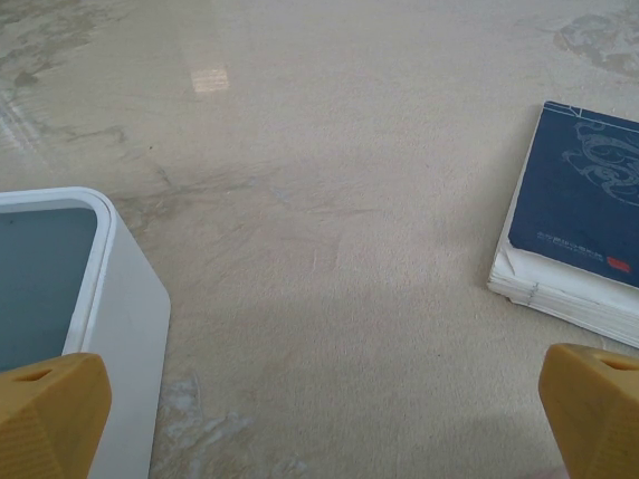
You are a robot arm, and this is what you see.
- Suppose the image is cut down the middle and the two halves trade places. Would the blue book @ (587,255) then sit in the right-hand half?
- no
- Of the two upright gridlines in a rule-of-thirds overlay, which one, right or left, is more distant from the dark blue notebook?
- left
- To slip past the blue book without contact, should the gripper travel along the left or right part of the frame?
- left
